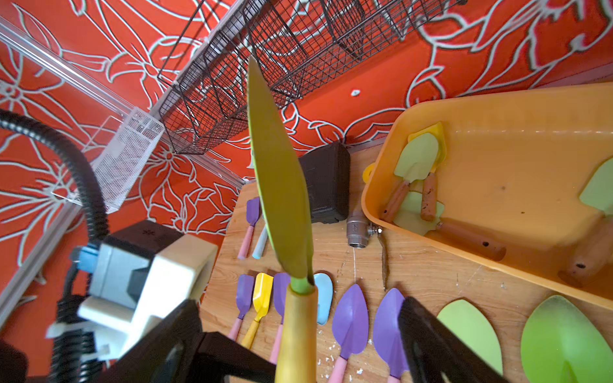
Check if the point at x=407, y=250 is closer to camera than the point at x=527, y=257.
No
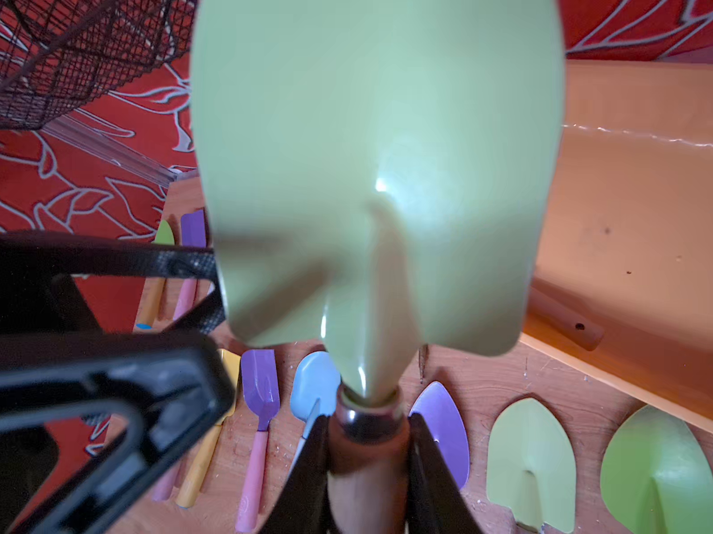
Check if the point at x=171, y=109 is closer to camera than the point at x=609, y=186.
No
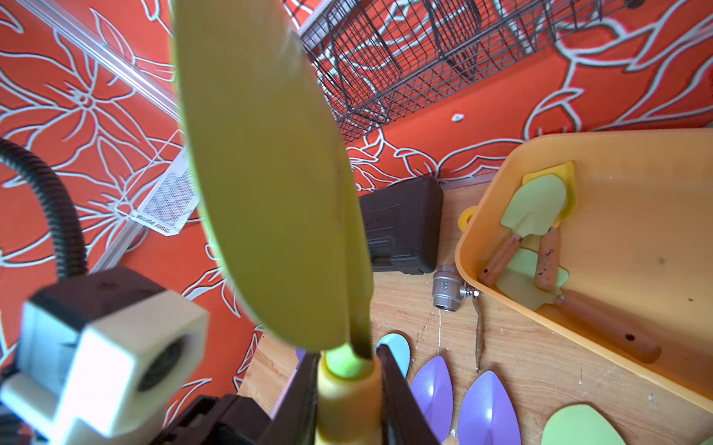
Check if the point at x=421, y=210 is closer to camera than the point at x=82, y=335.
No
